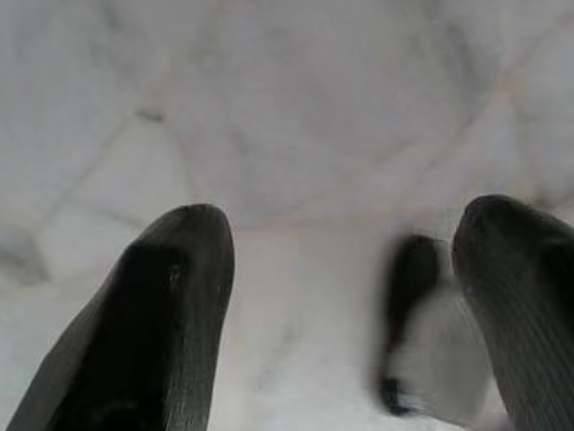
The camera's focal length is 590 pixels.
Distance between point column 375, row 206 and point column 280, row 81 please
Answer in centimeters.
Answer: roughly 18.3 centimeters
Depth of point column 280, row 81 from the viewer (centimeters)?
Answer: roughly 67.1 centimeters
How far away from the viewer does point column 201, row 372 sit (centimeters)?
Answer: roughly 7.8 centimeters
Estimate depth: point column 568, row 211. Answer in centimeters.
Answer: roughly 64.8 centimeters
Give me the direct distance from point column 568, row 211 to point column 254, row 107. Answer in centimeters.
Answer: roughly 38.2 centimeters
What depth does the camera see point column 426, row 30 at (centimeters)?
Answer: roughly 65.6 centimeters
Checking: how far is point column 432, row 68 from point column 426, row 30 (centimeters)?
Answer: roughly 4.5 centimeters
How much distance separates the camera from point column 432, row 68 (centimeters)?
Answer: roughly 65.7 centimeters
